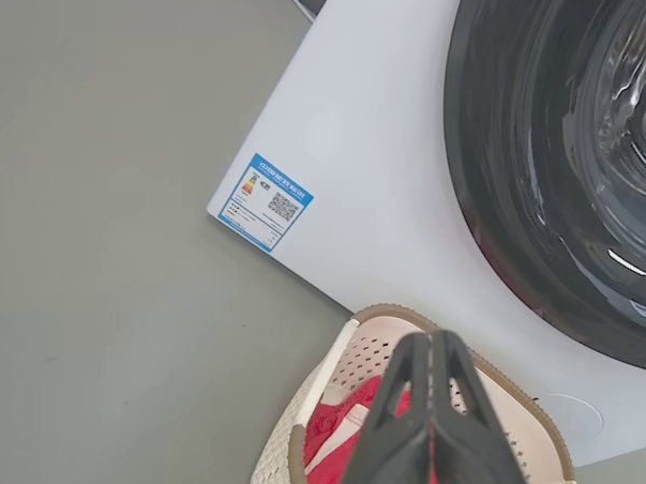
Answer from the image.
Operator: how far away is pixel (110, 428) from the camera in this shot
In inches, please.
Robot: Close to 19.0 inches.
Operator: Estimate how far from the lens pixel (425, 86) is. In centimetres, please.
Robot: Looks like 41.6 centimetres.
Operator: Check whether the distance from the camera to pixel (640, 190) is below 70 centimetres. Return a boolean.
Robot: true
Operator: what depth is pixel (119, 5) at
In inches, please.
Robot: 30.4 inches from the camera.
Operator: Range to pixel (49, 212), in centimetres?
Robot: Maybe 56.7 centimetres.
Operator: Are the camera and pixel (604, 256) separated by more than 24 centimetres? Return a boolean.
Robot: true
